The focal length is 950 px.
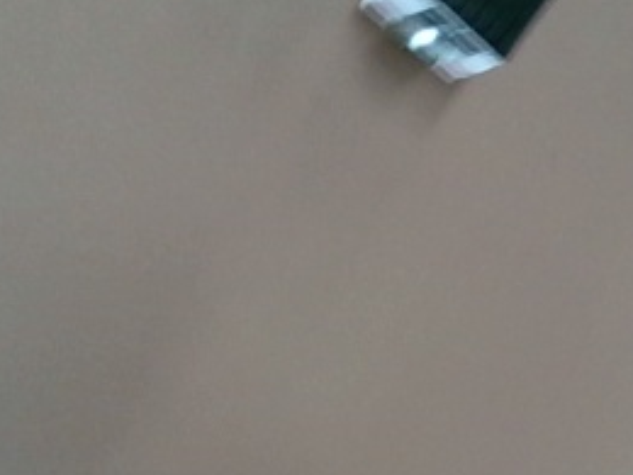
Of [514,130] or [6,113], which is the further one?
[514,130]

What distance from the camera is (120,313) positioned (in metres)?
0.376

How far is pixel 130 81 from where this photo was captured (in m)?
0.361

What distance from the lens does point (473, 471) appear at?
1.435 ft

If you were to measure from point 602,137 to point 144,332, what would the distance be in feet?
0.707

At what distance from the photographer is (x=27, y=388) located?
14.64 inches

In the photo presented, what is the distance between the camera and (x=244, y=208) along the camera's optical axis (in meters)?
0.382

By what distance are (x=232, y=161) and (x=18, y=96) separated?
0.082 m

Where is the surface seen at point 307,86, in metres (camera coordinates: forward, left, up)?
(0.380, 0.003, 0.058)

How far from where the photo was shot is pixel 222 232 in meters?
0.382

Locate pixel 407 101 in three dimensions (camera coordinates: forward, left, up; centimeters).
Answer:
(39.3, -3.7, 5.4)

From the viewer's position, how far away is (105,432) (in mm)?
384

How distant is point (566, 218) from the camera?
42.4cm

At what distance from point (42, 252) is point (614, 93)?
25.0 centimetres

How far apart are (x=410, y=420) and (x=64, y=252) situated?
0.169 meters

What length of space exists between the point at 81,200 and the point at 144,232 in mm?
27

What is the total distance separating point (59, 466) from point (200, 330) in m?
0.081

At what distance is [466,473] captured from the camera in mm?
436

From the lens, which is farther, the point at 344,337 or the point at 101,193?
the point at 344,337

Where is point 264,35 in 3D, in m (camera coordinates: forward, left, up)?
(0.372, 0.020, 0.076)
